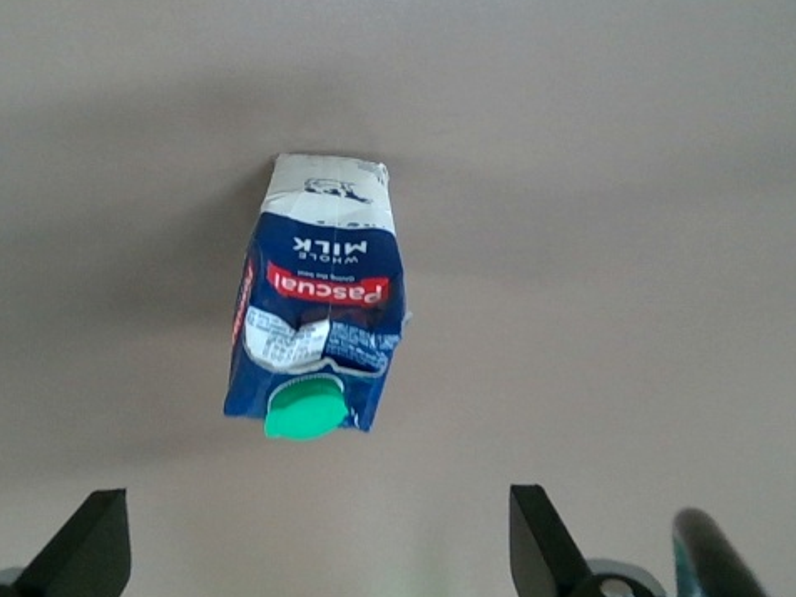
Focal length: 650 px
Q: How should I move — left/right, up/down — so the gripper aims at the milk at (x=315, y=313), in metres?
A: 0.007 m left / 0.027 m up
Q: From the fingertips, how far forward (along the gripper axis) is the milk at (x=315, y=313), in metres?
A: 0.105 m
